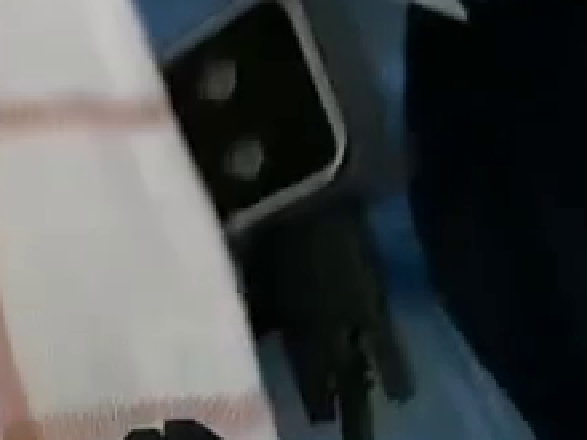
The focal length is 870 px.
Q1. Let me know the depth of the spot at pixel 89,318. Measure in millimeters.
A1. The z-distance from the camera to the spot at pixel 89,318 is 165 millimeters.

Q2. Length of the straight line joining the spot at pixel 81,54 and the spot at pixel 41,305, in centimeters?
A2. In the real scene, the spot at pixel 81,54 and the spot at pixel 41,305 are separated by 6.8 centimeters, point to point.

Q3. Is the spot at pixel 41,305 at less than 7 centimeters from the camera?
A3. no

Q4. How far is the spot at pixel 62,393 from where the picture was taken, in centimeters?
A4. The spot at pixel 62,393 has a depth from the camera of 15.2 centimeters.

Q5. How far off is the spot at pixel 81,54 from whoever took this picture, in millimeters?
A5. The estimated depth of the spot at pixel 81,54 from the camera is 198 millimeters.

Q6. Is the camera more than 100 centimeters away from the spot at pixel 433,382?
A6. no

